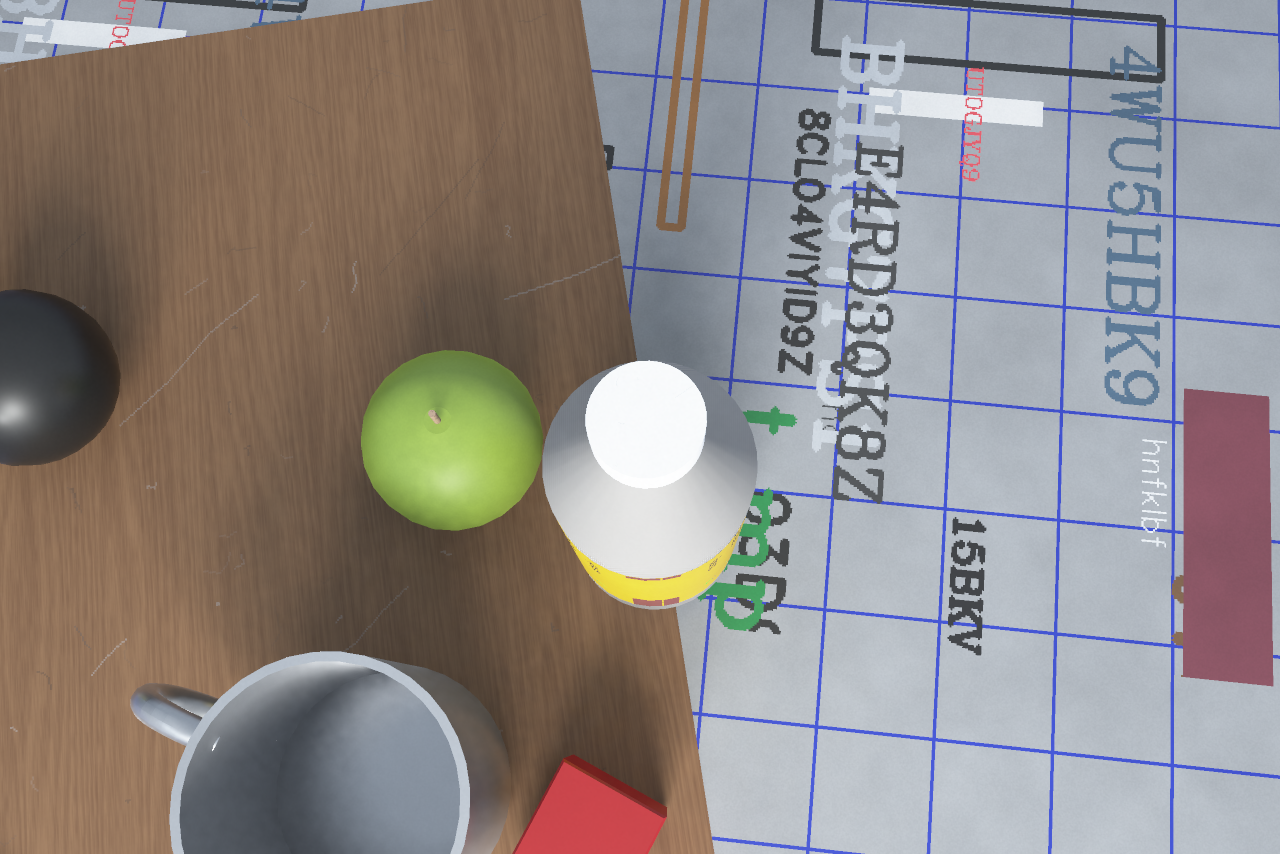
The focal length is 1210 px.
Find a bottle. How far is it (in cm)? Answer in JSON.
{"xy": [651, 480], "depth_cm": 29.8}
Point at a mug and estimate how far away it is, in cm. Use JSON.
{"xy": [332, 761], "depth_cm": 45.1}
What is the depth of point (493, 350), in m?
0.491
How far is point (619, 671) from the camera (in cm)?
46.0
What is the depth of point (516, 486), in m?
0.437
